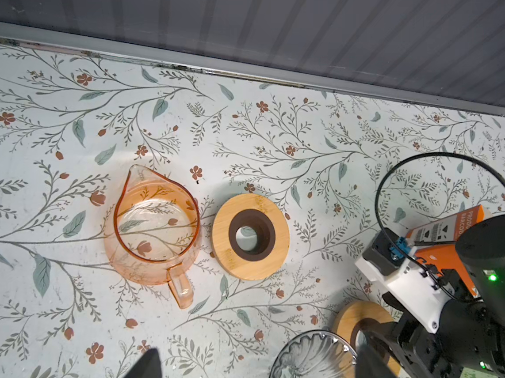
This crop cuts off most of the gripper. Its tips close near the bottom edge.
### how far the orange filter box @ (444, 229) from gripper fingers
About 412 mm

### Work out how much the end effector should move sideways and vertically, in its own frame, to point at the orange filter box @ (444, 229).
264 mm right, 139 mm down

